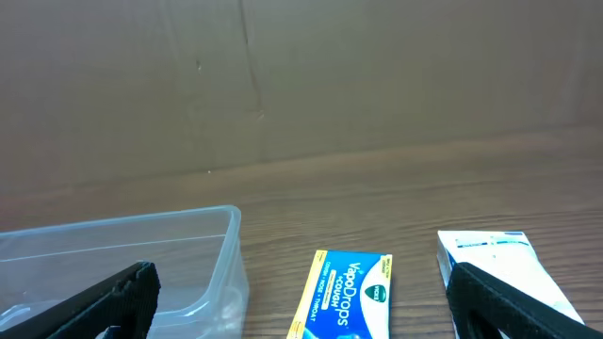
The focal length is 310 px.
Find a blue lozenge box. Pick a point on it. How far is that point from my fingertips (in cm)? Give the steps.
Where the fingertips would meet: at (298, 280), depth ≈ 9.5 cm
Blue lozenge box: at (342, 312), depth ≈ 25.7 cm
Ahead = object depth - fingertip depth = 25.7 - 9.5 = 16.2 cm
Right of the fingertips ≈ 3.7 cm
Down from the fingertips ≈ 8.7 cm
Distance = √(ahead² + right² + down²) = √(16.2² + 3.7² + 8.7²) = 18.8 cm
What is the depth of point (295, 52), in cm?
55.8
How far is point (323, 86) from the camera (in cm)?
58.1
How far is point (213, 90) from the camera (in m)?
0.59
